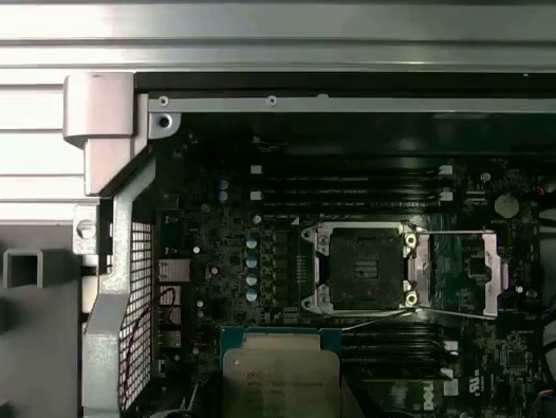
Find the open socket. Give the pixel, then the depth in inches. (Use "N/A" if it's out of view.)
(362, 269), 13.3 in

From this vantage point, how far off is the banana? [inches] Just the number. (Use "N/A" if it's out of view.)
N/A

